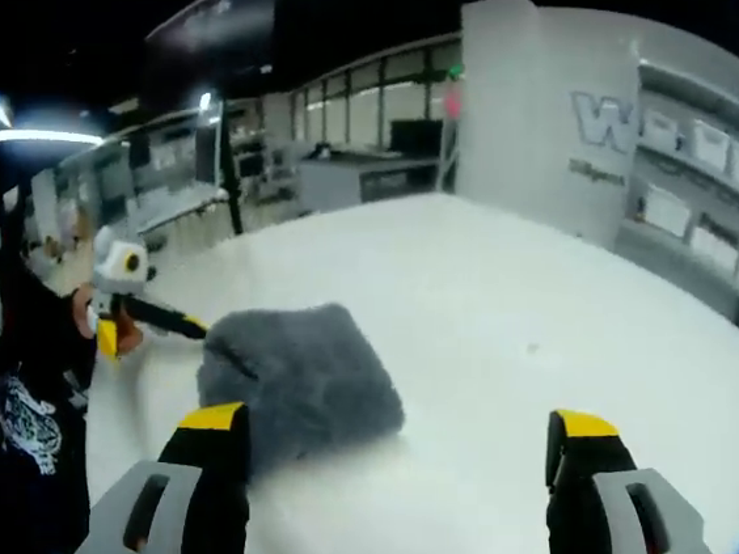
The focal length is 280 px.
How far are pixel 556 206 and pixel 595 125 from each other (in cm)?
87.2

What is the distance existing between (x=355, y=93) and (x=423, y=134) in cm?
193.2

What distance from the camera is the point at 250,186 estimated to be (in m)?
4.143

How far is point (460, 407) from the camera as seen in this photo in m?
0.253

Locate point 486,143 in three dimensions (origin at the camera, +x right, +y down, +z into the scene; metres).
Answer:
(1.085, -1.286, 2.240)

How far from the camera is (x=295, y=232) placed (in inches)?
27.99

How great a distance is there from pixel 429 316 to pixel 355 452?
22.7 cm

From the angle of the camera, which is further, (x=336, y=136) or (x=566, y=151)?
(x=336, y=136)

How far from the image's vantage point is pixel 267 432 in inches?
7.53

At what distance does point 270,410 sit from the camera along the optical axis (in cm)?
19.7

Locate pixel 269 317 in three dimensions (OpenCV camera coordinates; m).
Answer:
(-0.103, 0.041, 0.270)

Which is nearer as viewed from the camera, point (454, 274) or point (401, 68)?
point (454, 274)

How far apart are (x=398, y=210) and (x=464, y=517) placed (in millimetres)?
822

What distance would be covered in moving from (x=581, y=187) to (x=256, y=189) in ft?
13.978

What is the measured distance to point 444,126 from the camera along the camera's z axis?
2322mm

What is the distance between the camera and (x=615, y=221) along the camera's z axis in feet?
5.242

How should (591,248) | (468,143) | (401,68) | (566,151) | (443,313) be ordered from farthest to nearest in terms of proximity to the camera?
(401,68) → (468,143) → (566,151) → (591,248) → (443,313)

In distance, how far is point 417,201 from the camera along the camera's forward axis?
95.9 centimetres

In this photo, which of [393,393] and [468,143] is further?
[468,143]

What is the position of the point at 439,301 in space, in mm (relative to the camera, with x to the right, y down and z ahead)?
(109, 39, 421)

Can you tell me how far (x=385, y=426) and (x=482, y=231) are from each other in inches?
24.28

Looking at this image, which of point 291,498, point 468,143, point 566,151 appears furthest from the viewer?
point 468,143

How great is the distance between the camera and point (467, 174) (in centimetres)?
251.7
